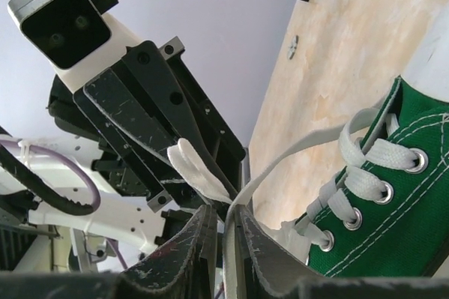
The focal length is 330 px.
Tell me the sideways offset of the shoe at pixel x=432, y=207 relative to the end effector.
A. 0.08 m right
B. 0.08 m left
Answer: A
